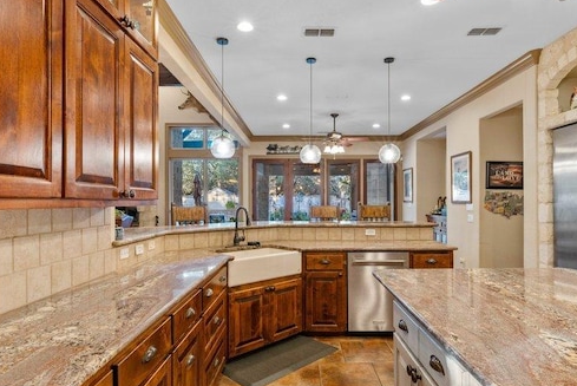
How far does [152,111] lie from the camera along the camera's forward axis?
207cm

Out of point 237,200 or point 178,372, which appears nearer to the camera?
point 178,372

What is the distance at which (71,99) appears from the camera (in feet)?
4.26

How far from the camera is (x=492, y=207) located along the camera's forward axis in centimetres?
471

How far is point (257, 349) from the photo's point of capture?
10.3ft

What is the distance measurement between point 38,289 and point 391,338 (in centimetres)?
304

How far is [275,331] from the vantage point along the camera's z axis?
3.19 metres

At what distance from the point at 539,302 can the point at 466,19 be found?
8.16 ft

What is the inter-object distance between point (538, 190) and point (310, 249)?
7.99ft

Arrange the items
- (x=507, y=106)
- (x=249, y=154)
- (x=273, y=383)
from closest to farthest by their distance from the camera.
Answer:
(x=273, y=383) → (x=507, y=106) → (x=249, y=154)

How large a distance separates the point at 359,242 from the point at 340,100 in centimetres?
249

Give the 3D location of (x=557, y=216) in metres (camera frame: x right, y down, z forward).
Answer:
(2.63, 0.23, 3.40)

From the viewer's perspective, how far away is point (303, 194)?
861 cm

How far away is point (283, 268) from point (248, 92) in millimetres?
2826

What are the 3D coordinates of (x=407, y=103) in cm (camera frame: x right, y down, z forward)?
(190, -142, 561)

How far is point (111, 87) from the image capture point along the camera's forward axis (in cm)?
160

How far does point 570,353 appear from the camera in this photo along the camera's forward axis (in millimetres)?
969

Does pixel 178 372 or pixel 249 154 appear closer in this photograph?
pixel 178 372

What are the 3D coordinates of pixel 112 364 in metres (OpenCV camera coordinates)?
(-0.55, 0.53, 1.12)

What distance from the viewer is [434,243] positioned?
383 centimetres

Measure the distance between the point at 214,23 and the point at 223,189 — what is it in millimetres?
5693

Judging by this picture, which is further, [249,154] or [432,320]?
[249,154]

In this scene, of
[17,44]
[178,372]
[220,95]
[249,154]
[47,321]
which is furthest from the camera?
[249,154]
